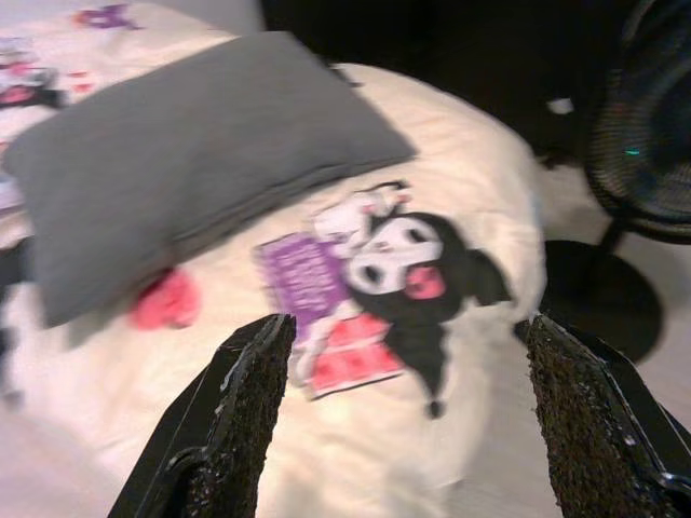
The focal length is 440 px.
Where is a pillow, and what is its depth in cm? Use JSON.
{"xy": [157, 166], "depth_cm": 40.2}
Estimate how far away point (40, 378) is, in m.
0.388
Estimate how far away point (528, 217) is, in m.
0.504
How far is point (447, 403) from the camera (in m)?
0.393
